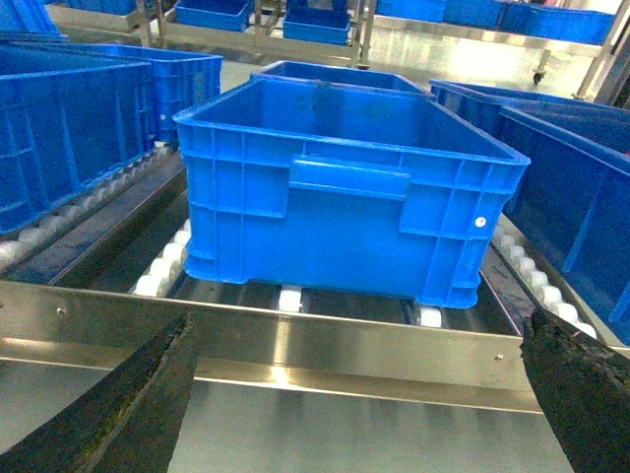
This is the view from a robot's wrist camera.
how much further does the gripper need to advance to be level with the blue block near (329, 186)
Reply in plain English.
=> Ignoring sideways offset, the blue block near (329, 186) is ahead of the fingertips along the gripper's pointing direction by 23.4 cm.
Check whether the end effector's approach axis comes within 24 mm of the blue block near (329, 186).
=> No.
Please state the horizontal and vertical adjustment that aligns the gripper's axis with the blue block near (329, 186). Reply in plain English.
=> The sideways and vertical offset from the gripper's axis to the blue block near (329, 186) is 0.6 cm to the left and 5.3 cm down.
